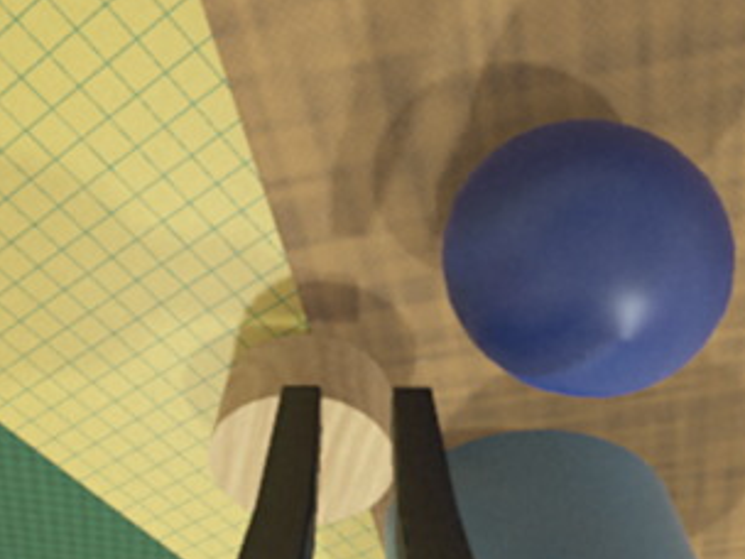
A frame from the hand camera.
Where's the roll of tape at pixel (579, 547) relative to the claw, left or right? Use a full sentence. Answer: The lateral correction needed for the roll of tape at pixel (579, 547) is to the right.
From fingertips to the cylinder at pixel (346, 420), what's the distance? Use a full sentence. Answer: The distance from the fingertips to the cylinder at pixel (346, 420) is 23 millimeters.
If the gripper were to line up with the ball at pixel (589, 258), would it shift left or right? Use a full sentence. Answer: With respect to the fingers, the ball at pixel (589, 258) is located on the right.
